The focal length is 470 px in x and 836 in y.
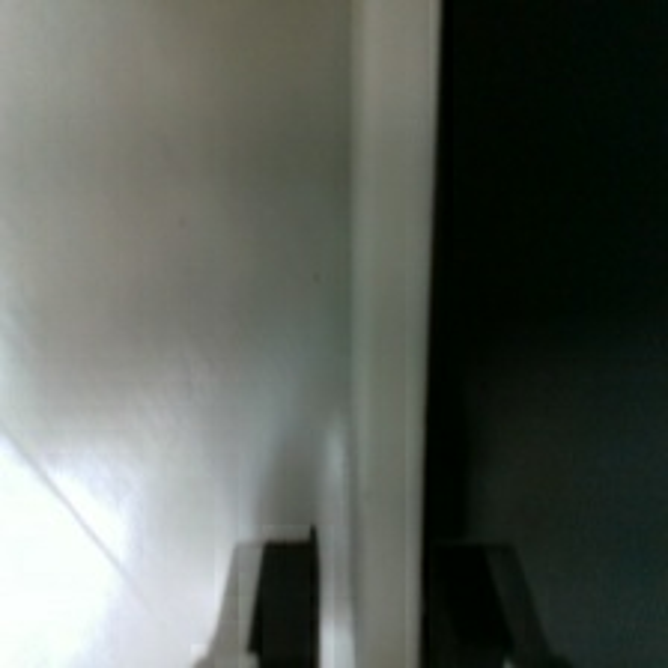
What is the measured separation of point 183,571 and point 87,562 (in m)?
0.021

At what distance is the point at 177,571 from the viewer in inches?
4.26

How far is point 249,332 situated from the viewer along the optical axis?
3.83 inches

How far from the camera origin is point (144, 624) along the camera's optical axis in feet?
0.363

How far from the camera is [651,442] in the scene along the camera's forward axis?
0.344ft

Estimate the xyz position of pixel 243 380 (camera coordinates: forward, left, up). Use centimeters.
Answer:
(9.9, 2.0, -0.6)

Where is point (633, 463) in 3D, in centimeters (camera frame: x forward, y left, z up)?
(10.6, -6.6, -1.7)

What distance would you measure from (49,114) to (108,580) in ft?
0.191

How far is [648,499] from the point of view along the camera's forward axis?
0.354 ft

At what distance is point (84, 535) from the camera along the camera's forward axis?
0.105 metres

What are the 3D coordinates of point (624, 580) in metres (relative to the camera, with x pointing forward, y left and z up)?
(0.113, -0.068, -0.034)

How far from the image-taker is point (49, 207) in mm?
91

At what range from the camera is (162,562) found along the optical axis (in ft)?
0.353

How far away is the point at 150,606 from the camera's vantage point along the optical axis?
0.110 metres
